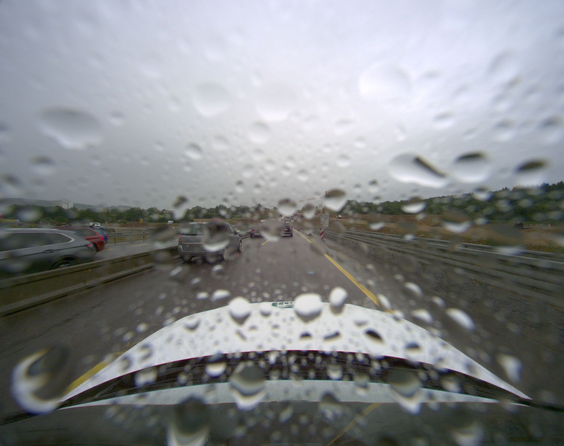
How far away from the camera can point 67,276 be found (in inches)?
181

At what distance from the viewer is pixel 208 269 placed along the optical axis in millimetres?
7354

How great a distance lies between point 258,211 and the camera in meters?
22.5

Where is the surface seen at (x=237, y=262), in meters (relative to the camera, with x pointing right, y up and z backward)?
(-1.86, -1.55, -8.13)

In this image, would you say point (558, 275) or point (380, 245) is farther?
point (380, 245)

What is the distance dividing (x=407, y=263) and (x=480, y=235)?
38.1 ft

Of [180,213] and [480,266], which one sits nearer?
[480,266]

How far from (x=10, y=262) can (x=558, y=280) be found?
8634 millimetres

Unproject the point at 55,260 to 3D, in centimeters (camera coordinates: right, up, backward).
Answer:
(-562, -94, -515)

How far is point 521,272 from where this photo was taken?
3.42 metres

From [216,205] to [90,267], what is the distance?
3807mm

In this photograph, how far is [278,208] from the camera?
24.3m

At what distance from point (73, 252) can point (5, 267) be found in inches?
56.2

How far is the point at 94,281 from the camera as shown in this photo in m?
5.20

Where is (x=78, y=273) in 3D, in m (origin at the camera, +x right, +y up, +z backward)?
(-4.84, -1.19, -4.92)

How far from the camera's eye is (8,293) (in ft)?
11.9

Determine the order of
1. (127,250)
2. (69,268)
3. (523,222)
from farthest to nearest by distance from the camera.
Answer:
(523,222), (127,250), (69,268)

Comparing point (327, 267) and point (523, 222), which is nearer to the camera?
point (327, 267)

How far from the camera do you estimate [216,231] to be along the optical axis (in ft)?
24.9

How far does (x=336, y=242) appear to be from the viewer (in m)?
17.7

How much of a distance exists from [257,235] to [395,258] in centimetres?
1545

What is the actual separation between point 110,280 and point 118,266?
1.60ft

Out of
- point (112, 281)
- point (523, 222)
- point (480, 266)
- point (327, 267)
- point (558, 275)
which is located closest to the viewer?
point (558, 275)
